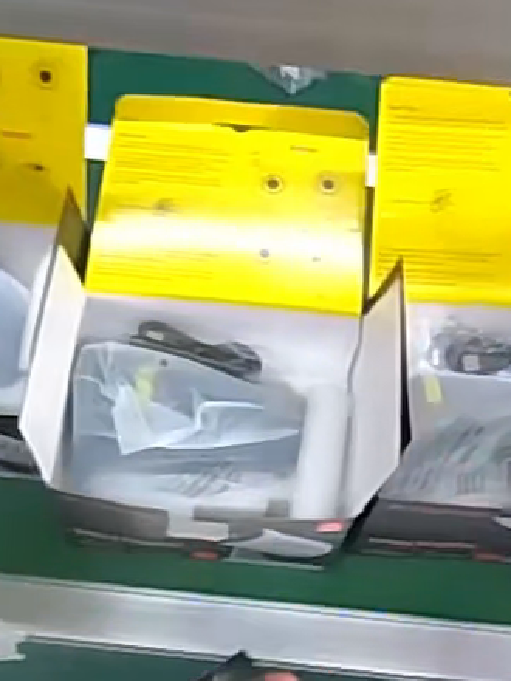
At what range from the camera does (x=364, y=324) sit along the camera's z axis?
0.674 m

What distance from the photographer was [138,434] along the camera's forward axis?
0.626 metres

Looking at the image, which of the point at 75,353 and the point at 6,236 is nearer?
the point at 75,353

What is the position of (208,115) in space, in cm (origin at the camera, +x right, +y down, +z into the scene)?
(-3.7, -17.6, 73.0)

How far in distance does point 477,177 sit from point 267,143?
161 mm

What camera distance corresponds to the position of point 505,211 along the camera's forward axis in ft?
2.254

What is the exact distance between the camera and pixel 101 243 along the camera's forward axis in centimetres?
68.2

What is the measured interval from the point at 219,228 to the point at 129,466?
0.189 metres

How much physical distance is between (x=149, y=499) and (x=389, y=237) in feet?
0.840

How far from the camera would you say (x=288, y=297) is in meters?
0.689

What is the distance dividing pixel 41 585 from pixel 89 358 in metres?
0.186

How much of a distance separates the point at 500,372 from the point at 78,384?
0.318 metres

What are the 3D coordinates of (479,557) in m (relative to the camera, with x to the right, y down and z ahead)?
(0.173, 0.169, 0.726)

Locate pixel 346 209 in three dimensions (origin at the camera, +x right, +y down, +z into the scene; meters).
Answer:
(0.068, -0.099, 0.708)

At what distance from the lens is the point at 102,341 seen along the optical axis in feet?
2.194

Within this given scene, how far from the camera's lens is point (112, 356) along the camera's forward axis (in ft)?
2.148

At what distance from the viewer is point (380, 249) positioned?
683 mm

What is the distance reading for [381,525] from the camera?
69.6cm
